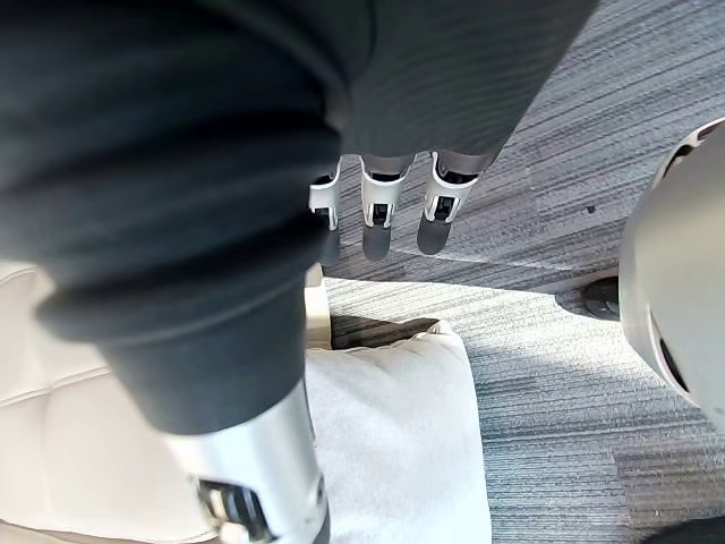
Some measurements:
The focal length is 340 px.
camera to the spot at x=141, y=512 distance pls
Use cm. Roughly is fine. Spell it out.
Answer:
thirty-six centimetres
Under 2 centimetres from the camera, the spot at x=148, y=200? (Y/N)
Answer:
N
distance camera the spot at x=104, y=204
Use cm. Roughly is fine. Spell it out.
Answer:
four centimetres
What depth would a depth sensor at the camera report for the spot at x=491, y=28? Use cm. Roughly is fine. Spell it out.
Answer:
six centimetres
